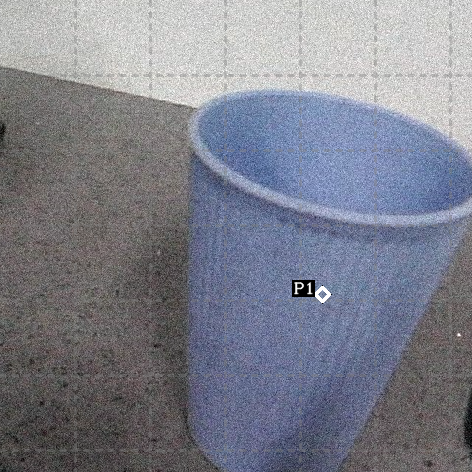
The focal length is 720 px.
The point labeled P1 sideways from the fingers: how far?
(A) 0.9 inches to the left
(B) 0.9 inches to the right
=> B
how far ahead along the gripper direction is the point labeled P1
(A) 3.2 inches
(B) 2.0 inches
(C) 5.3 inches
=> B
